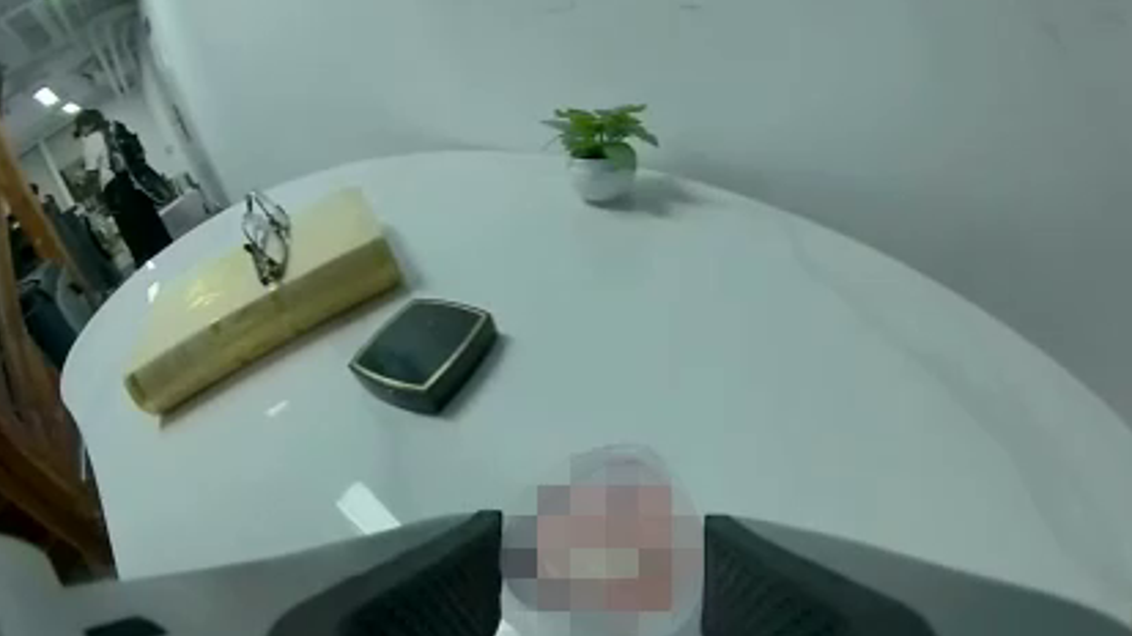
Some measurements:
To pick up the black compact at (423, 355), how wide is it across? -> approx. 2.8 in
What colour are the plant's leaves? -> The plant's leaves are green.
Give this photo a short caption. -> Gripper above a white table with assorted items
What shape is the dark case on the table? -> Roughly square with rounded sides
